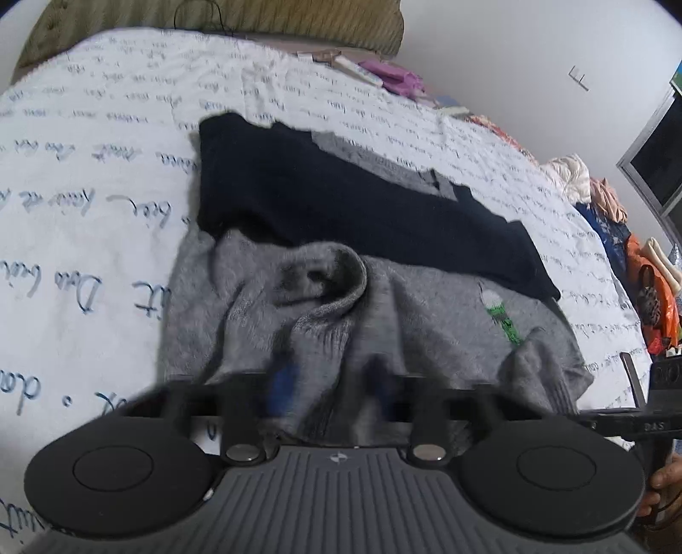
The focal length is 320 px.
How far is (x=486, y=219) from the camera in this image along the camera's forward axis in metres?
0.373

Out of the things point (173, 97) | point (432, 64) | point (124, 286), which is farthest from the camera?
point (432, 64)

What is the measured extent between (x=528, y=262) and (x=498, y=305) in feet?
0.347

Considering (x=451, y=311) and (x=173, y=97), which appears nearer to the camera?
(x=451, y=311)

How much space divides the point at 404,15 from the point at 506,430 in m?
2.497

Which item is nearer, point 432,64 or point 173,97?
point 173,97

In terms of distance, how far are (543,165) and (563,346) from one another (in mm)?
845

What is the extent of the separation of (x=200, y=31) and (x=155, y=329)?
986 mm

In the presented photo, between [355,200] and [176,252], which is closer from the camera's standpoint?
[176,252]

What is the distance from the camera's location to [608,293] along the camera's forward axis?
0.533 metres

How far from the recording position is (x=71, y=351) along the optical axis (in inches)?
4.52

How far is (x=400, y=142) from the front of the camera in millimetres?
456

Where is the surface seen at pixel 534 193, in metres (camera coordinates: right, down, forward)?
(0.481, -0.222, 0.639)

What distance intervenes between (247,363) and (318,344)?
0.122 feet

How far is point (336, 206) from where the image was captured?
24.2cm

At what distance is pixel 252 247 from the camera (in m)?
0.196

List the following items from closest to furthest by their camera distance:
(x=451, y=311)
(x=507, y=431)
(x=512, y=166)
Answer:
(x=507, y=431), (x=451, y=311), (x=512, y=166)

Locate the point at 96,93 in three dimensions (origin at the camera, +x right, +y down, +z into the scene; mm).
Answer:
(-280, -225, 239)

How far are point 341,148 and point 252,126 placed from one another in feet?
0.414

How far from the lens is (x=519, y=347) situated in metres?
0.254

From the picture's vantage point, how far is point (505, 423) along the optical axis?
0.066 metres

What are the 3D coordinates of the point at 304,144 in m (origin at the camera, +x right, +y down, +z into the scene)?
(-0.029, -0.130, 0.272)

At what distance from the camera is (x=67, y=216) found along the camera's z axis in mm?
152
